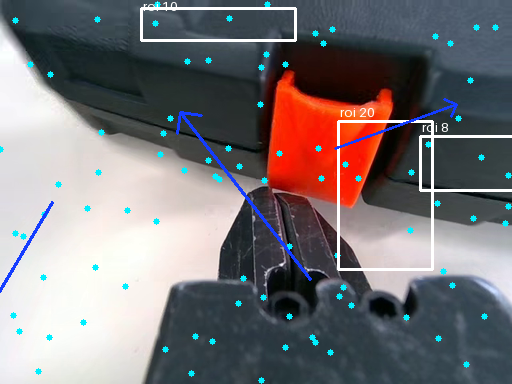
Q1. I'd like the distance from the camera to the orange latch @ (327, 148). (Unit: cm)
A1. 7.9 centimetres

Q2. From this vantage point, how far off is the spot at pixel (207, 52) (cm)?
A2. 8.0 centimetres

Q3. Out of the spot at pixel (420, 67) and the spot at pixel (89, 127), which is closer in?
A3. the spot at pixel (420, 67)

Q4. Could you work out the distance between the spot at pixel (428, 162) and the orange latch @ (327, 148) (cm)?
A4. 2.5 centimetres

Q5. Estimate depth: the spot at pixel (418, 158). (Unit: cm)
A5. 7.7 centimetres

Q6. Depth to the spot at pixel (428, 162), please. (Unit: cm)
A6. 7.7 centimetres

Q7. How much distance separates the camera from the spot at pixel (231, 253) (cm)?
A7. 6.6 centimetres

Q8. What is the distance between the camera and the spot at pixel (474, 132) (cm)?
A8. 6.8 centimetres

